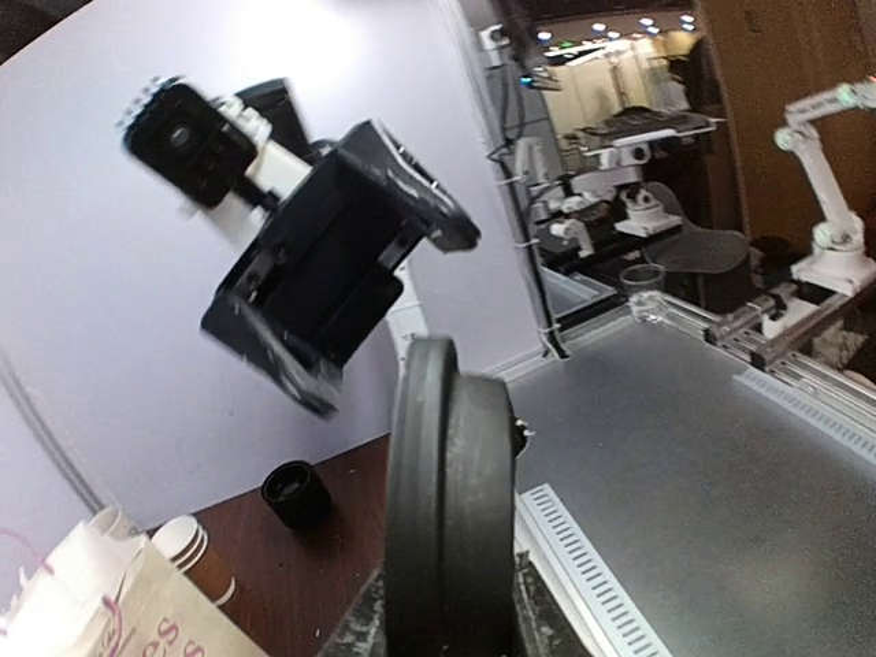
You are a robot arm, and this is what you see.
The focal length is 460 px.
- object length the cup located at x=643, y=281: 113 mm
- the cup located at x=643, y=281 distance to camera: 826 mm
